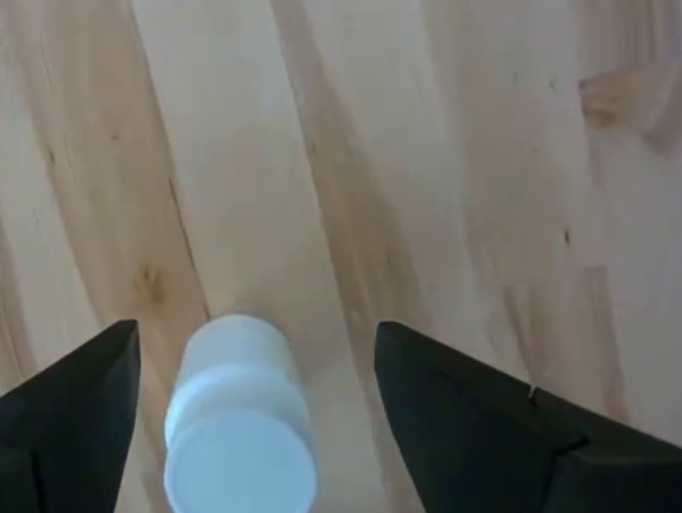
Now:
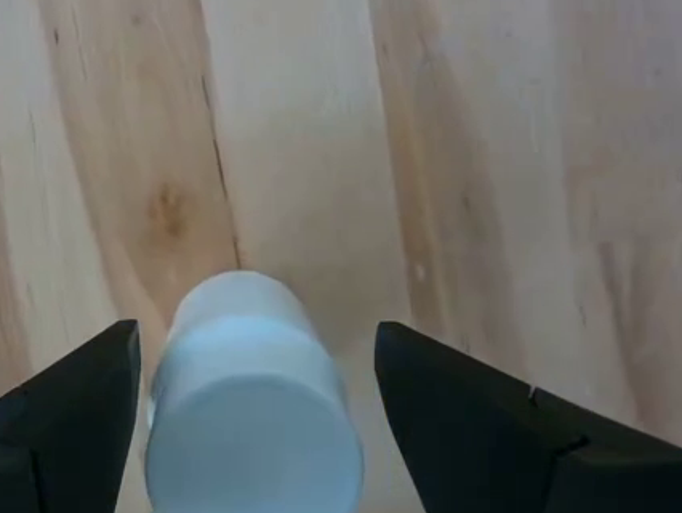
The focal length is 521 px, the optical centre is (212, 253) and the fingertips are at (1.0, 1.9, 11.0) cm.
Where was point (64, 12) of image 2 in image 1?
[57, 137]
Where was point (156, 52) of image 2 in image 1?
[131, 161]
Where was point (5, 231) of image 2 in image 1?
[23, 311]
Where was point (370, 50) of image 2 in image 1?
[302, 153]
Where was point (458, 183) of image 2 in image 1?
[382, 247]
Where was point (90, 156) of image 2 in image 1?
[84, 246]
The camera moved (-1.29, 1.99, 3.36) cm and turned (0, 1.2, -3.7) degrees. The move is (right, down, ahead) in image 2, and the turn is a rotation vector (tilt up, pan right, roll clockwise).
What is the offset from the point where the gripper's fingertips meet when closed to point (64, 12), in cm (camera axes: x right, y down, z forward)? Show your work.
In image 1: (57, 137)
Lens distortion: small
Corrected for the turn = (57, 137) rotated by (0, -1.2, 3.7) degrees = (53, 126)
Parallax in y = 126 − 12 = 114 px
Pixels from centre = 126 − 253 = -127 px
Depth = (focal length × move down − pixels from centre × move ahead) ÷ parallax = (521 × 1.99 − (-127) × 3.36) ÷ 114 = (1036.79 − (-426.72)) ÷ 114 = 1463.51 ÷ 114 = 12.8 cm
Right of the camera = (x − centre x) × depth ÷ focal length = (64 − 212) × 12.8 ÷ 521 = -3.6 cm
Down from the camera = (y − centre y) × depth ÷ focal length = (12 − 253) × 12.8 ÷ 521 = -5.9 cm
From the fingertips = (right, down, depth) − fingertips = (-3.6, -5.9, 12.8) − (1.0, 1.9, 11.0) = (-4.6, -7.8, 1.8) cm
Between the fingers? no
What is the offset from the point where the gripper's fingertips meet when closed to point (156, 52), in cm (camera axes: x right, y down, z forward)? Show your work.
In image 1: (131, 161)
Lens distortion: small
Corrected for the turn = (131, 161) rotated by (0, -1.2, 3.7) degrees = (126, 155)
Parallax in y = 155 − 52 = 103 px
Pixels from centre = 155 − 253 = -98 px
Depth = (focal length × move down − pixels from centre × move ahead) ÷ parallax = (521 × 1.99 − (-98) × 3.36) ÷ 103 = (1036.79 − (-329.28)) ÷ 103 = 1366.07 ÷ 103 = 13.3 cm
Right of the camera = (x − centre x) × depth ÷ focal length = (156 − 212) × 13.3 ÷ 521 = -1.4 cm
Down from the camera = (y − centre y) × depth ÷ focal length = (52 − 253) × 13.3 ÷ 521 = -5.1 cm
From the fingertips = (right, down, depth) − fingertips = (-1.4, -5.1, 13.3) − (1.0, 1.9, 11.0) = (-2.4, -7.0, 2.3) cm
Between the fingers? no
